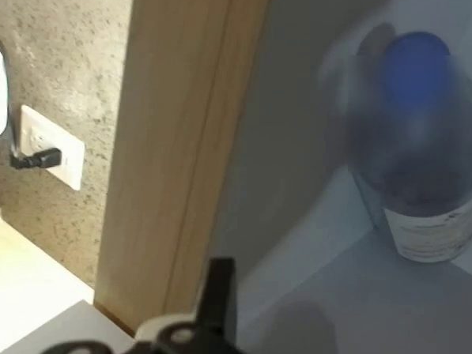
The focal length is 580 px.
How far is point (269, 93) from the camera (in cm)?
24.6
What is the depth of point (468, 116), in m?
0.282
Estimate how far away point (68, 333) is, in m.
0.308
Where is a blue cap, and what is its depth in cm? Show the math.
Position in the image: (416, 71)
Edge pixels: (410, 32), (422, 107)
Size in pixels = √((422 − 410)² + (107 − 32)²) = 76 px
True size ≈ 3.3 cm
Distance = focal length × true size / size in pixels = 580 × 3.3 / 76 = 25.2 cm
